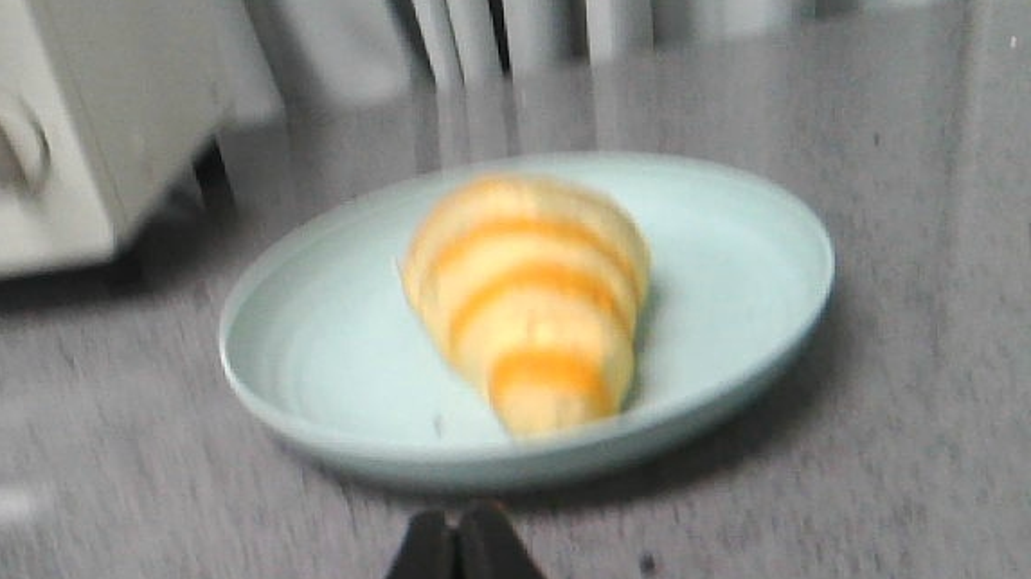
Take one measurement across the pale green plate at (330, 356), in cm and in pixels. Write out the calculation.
True span ~ 18.8 cm
Opposite edges: (227, 375), (834, 266)
Apparent span = sqrt((834 - 227)**2 + (375 - 266)**2) = 617 px
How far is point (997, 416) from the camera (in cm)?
23.5
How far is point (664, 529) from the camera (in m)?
0.220
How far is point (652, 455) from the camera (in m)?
0.246
